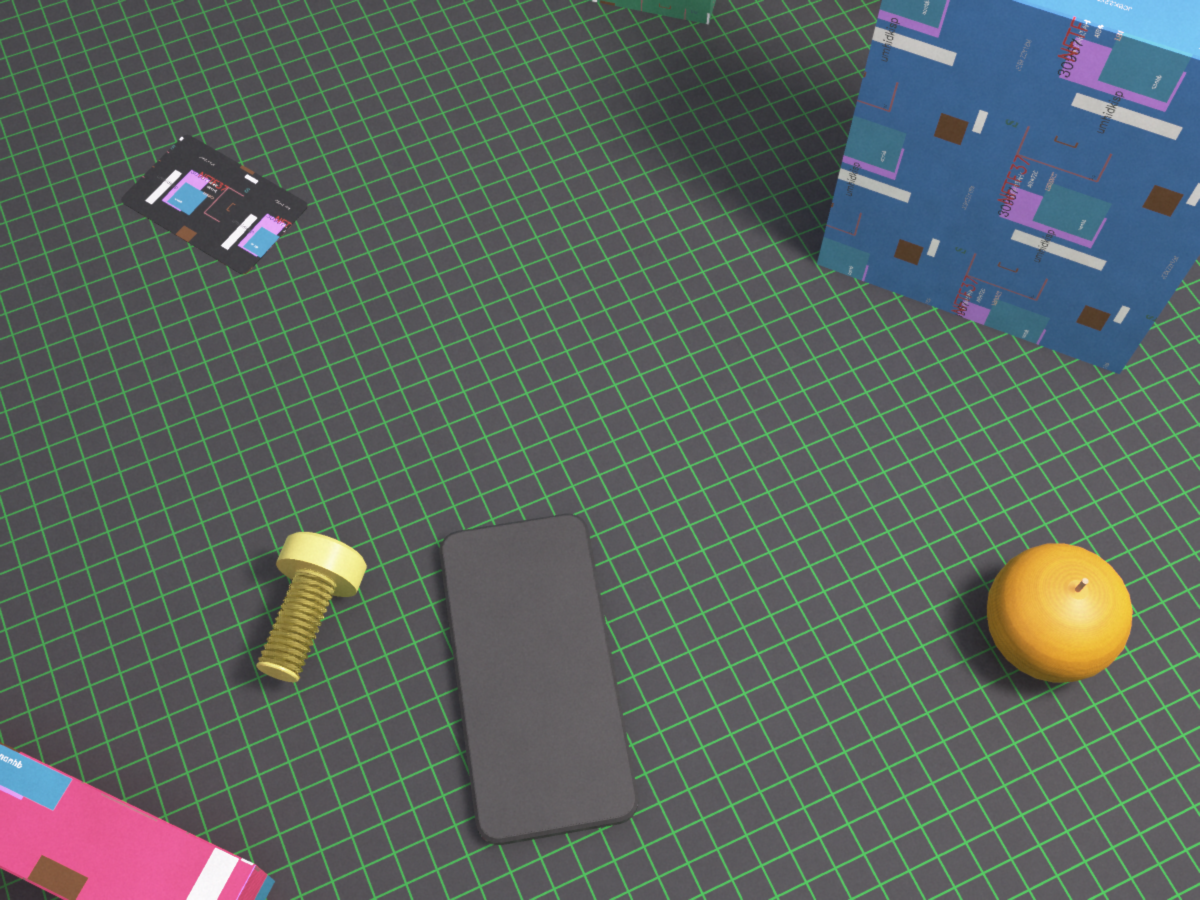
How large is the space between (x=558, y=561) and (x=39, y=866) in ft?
0.82

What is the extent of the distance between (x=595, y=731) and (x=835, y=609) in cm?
12.5

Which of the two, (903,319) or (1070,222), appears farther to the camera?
(903,319)

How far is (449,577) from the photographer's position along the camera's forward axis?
2.108 ft

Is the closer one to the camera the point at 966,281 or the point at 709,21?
the point at 966,281

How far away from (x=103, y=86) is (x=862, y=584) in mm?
494

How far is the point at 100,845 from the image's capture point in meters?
0.56

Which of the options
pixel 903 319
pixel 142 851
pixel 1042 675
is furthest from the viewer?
pixel 903 319

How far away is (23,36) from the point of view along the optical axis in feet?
2.62

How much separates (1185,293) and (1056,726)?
0.25 m

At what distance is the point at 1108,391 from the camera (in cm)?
69.6

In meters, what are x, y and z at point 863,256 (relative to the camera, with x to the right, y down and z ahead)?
(0.132, -0.097, 0.706)

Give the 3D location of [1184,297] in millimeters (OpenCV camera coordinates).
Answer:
(299, -78, 720)

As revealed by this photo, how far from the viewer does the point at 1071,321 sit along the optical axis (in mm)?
680

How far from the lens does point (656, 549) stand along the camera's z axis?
0.66 metres

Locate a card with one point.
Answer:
(214, 203)

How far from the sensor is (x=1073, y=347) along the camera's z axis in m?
0.70

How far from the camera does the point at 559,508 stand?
26.26 inches
